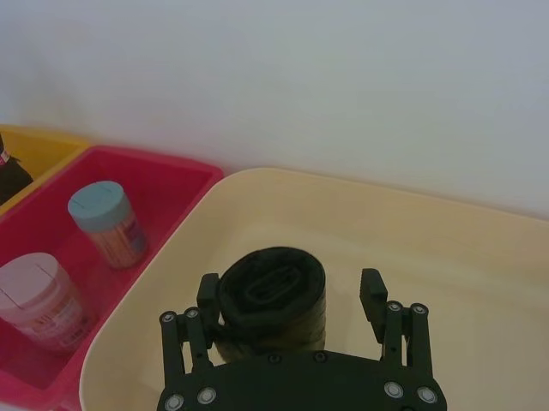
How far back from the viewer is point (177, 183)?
1.232 feet

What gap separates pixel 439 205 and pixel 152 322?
0.254 metres

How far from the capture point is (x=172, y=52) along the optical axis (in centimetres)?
30.4

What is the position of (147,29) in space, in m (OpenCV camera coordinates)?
(-0.110, -0.156, 0.296)

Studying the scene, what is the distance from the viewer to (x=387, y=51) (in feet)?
0.760

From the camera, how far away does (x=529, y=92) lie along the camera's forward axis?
8.46 inches

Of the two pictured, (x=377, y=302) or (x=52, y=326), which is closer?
(x=377, y=302)

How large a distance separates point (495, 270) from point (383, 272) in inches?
3.75

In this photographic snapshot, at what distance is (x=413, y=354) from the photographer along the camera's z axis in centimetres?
12.5

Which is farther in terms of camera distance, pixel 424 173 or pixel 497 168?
pixel 424 173

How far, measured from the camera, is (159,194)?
0.398 meters

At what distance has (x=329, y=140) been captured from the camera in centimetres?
30.5

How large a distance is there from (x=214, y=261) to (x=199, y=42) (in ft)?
0.662

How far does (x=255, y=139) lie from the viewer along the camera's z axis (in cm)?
33.8

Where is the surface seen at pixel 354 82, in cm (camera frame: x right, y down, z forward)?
(6.3, -9.4, 25.8)

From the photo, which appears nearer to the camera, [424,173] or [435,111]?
[435,111]

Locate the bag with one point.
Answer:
(272, 294)

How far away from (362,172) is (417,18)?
138 mm
